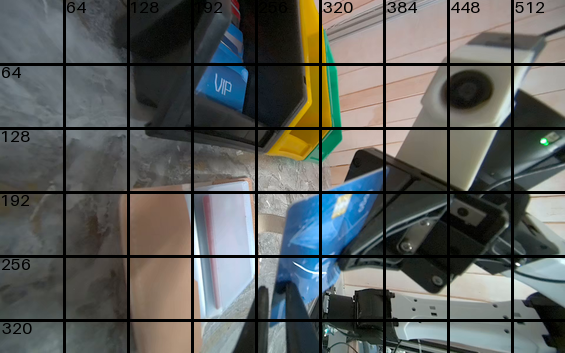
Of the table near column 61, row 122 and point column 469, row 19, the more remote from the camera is point column 469, row 19.
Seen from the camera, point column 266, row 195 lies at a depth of 268 mm.
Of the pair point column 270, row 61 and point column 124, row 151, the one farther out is point column 270, row 61.
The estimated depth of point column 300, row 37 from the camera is 182 mm.
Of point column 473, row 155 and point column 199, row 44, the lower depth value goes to point column 199, row 44.
